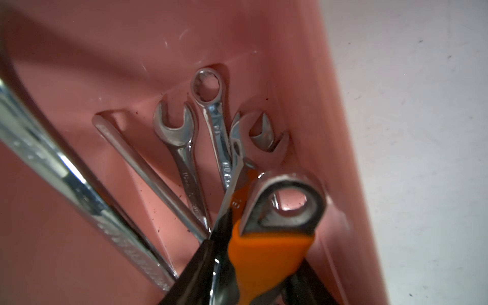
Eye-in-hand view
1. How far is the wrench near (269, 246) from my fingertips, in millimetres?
39 millimetres
